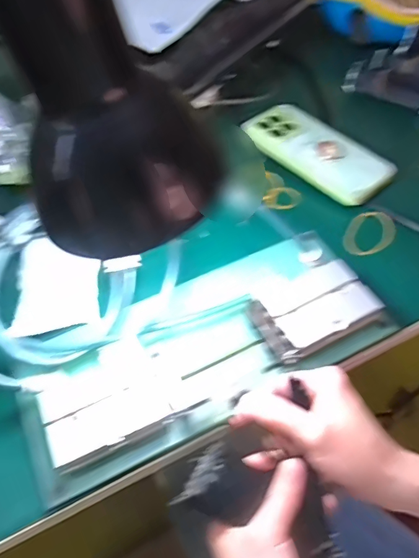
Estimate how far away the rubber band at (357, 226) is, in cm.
41.3
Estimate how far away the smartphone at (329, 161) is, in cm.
46.2
